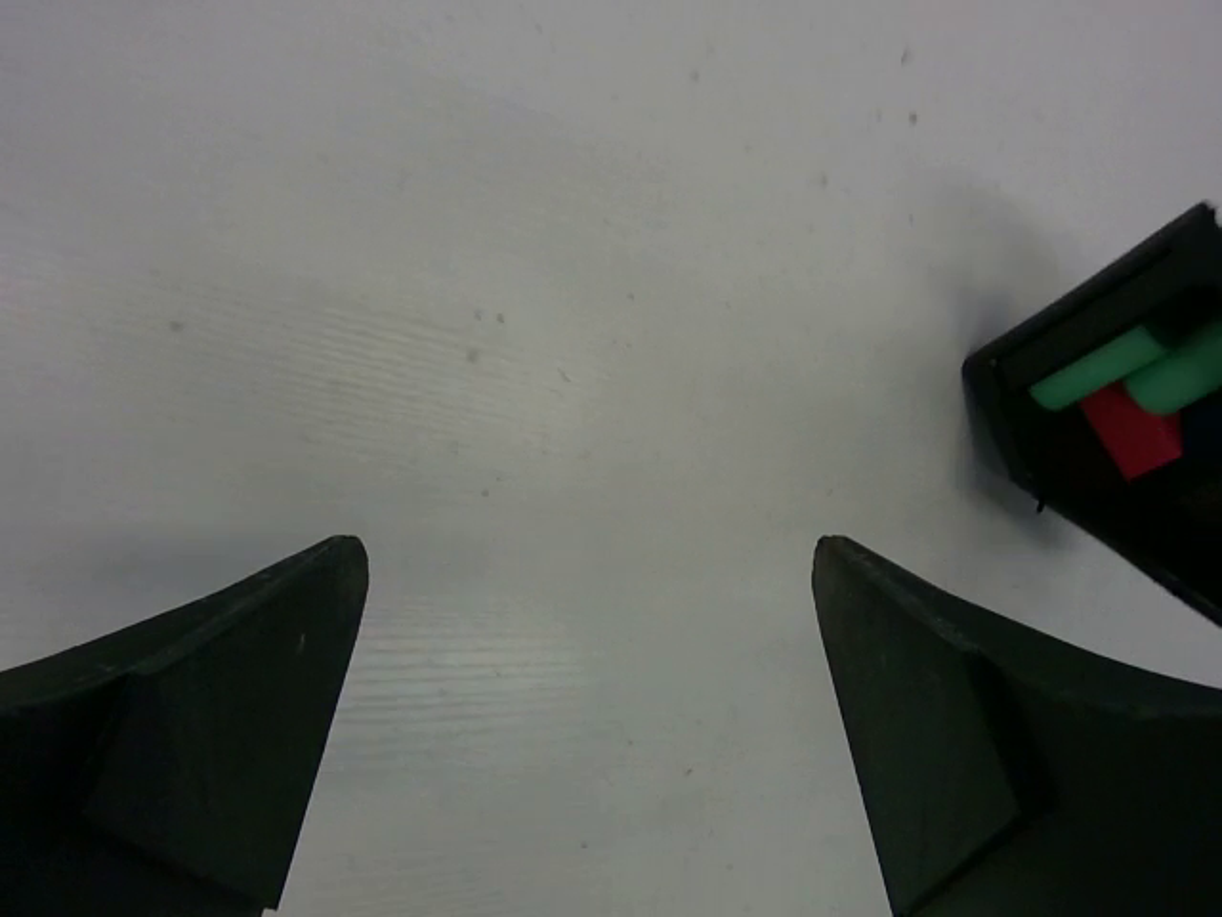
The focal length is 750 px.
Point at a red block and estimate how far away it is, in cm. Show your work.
Location: (1142, 440)
Endpoints: (1116, 384), (1157, 466)
Apparent span = sqrt((1157 - 1116)^2 + (466 - 384)^2) = 92 px
True span ≈ 4.2 cm
Distance from the camera = focal length * true span / apparent span = 750 * 4.2 / 92 = 34.2 cm
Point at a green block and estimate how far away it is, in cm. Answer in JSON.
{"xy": [1135, 348], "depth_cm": 32.0}
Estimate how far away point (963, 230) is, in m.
0.379
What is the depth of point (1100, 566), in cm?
46.9
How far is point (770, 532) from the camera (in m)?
0.317
